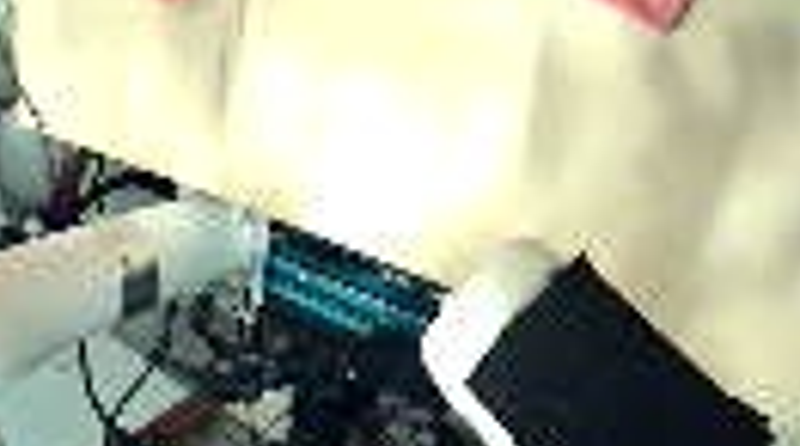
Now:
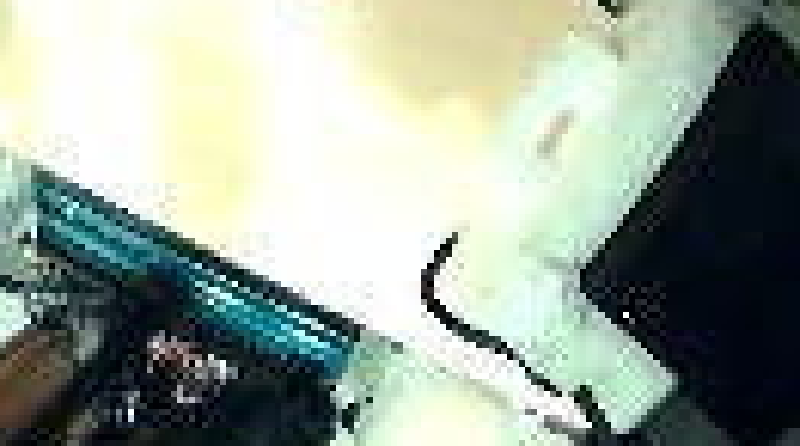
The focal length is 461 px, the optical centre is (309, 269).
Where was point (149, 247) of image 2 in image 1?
[379, 308]
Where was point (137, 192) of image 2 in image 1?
[402, 244]
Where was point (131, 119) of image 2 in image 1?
[406, 182]
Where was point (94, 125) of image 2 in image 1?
[367, 189]
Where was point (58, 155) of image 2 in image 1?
[323, 216]
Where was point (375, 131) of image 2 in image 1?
[617, 181]
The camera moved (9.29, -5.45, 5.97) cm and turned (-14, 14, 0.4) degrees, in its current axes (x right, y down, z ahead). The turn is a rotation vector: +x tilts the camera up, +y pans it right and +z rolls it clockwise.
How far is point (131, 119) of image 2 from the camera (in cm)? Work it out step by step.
In image 1: (406, 182)
Lens distortion: too large to triangulate
Estimated depth ≈ 24.7 cm
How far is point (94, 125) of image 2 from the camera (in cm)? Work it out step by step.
In image 1: (367, 189)
Lens distortion: too large to triangulate
Estimated depth ≈ 25.9 cm
